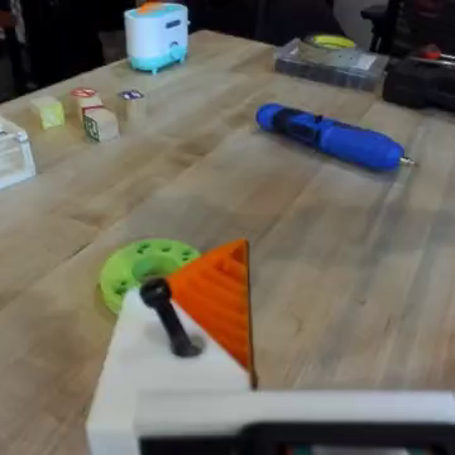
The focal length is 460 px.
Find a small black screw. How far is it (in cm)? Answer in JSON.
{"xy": [168, 315], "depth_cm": 13.4}
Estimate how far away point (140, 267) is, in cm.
39.2
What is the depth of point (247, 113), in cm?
69.9
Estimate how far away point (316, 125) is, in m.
0.596
